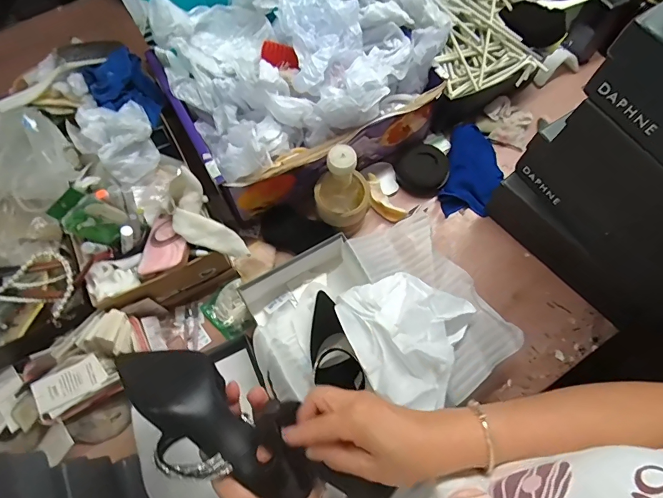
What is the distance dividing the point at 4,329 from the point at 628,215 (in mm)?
849

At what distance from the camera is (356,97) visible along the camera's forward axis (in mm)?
555

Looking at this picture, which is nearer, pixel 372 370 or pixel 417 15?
pixel 372 370

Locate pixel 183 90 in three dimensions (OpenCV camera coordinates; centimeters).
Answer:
(-22.9, -24.5, 62.4)

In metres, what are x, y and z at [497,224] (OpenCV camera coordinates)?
(0.289, -0.043, 0.706)

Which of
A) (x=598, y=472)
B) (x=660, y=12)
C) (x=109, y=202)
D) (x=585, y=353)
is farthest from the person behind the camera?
(x=585, y=353)

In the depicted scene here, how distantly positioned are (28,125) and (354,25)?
47.2 centimetres

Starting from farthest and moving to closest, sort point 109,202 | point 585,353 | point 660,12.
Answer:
point 585,353 → point 109,202 → point 660,12

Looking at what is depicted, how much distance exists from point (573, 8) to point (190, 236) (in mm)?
820

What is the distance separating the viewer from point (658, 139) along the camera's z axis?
16.28 inches

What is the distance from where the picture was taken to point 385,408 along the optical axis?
331mm

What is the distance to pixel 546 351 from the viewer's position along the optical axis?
628mm

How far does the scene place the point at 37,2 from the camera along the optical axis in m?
1.722

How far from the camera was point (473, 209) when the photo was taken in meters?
0.717

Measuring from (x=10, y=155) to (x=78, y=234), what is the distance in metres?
0.143

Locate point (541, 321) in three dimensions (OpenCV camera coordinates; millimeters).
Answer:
(335, 116, 646)

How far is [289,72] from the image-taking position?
2.027 feet

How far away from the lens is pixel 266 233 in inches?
26.85

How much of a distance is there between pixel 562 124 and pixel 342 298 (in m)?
0.355

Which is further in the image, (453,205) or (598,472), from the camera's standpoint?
(453,205)

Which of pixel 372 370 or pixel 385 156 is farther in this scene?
pixel 385 156

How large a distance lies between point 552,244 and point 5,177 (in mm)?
823

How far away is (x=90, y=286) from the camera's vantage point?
0.549m
